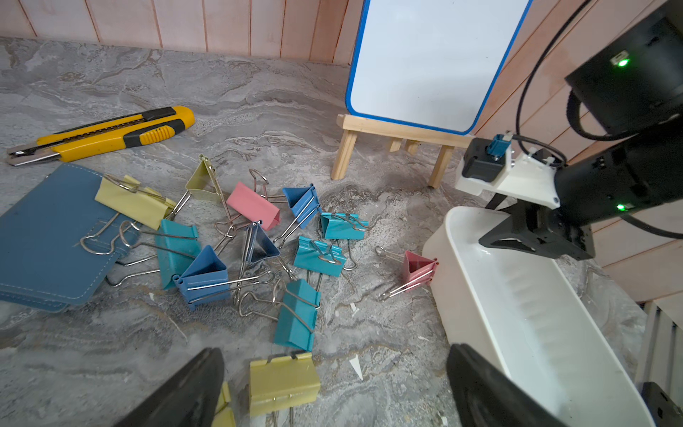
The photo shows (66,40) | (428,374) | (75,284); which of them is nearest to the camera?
(75,284)

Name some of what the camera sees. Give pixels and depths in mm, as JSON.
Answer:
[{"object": "pink clip", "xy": [417, 267], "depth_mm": 261}, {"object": "yellow clip", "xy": [283, 385], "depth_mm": 174}]

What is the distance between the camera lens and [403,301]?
0.883 ft

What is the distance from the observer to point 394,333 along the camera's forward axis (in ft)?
0.804

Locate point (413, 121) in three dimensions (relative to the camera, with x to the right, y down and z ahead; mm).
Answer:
(100, -117, 308)

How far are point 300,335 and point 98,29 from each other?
482 millimetres

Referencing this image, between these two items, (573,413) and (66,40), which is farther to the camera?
(66,40)

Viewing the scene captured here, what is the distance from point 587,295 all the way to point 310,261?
472 mm

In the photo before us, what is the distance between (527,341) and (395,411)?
206mm

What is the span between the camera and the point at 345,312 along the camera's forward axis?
0.240m

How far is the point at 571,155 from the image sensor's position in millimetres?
497

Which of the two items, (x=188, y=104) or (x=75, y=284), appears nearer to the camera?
(x=75, y=284)

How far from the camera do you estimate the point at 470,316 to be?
0.739 ft

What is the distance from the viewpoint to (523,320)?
0.991 feet

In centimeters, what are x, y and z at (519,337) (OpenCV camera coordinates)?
(22.7, 13.8, 29.5)

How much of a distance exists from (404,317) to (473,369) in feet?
0.626

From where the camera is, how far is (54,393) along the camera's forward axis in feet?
0.489

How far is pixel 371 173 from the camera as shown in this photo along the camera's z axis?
0.368 m
